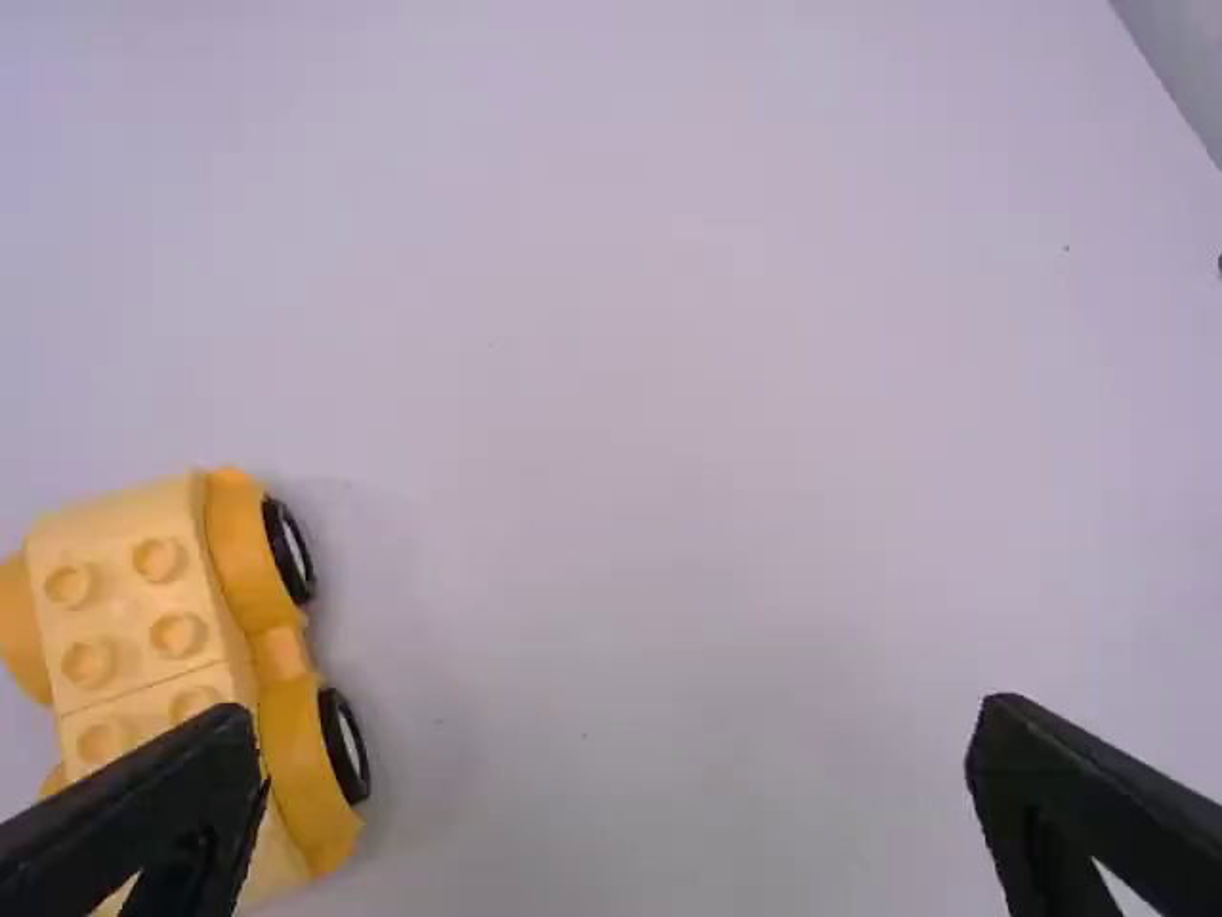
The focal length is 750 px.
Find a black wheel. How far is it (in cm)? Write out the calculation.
Position in the image: (340, 734)
Opposite edges: (325, 688), (362, 799)
Apparent size = √((362 − 325)² + (799 − 688)²) = 117 px
Real size ≈ 2.6 cm
Depth = focal length × real size ÷ apparent size = 750 × 2.6 ÷ 117 = 16.7 cm
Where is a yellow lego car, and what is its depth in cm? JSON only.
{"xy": [155, 597], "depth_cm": 15.1}
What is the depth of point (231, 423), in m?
0.20
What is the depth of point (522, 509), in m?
0.21
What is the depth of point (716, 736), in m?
0.20
